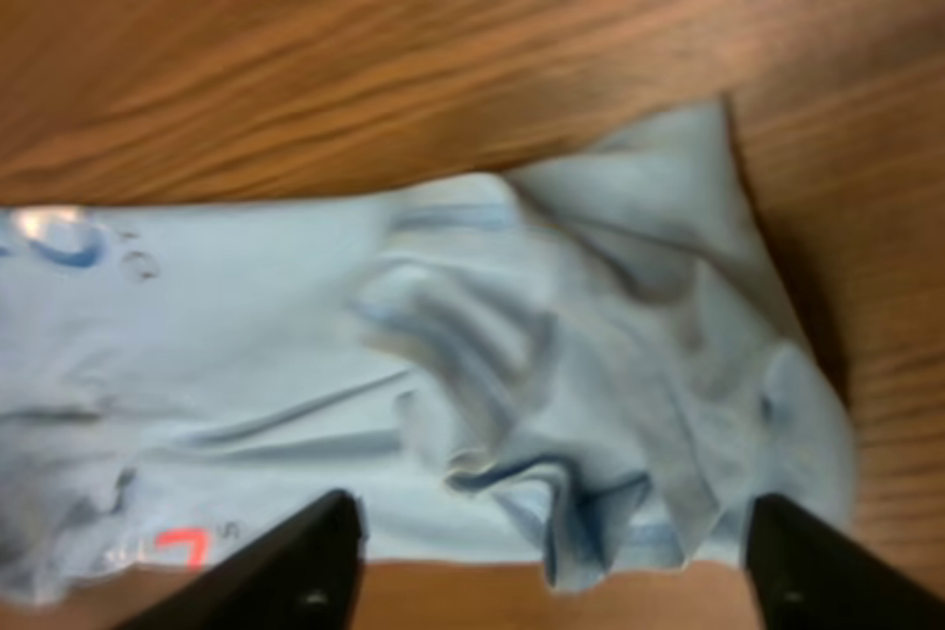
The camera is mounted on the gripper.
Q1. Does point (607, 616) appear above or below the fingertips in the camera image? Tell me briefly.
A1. Point (607, 616) appears below the fingertips in the camera image.

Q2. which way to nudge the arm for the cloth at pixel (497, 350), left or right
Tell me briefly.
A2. With respect to the fingers, the cloth at pixel (497, 350) is located on the left.

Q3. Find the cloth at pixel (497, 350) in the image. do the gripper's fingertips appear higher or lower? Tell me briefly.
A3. The gripper's fingertips are lower in the image.

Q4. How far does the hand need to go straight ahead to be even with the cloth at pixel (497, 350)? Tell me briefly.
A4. The approach depth from the fingertips to the cloth at pixel (497, 350) is about 96 millimeters.

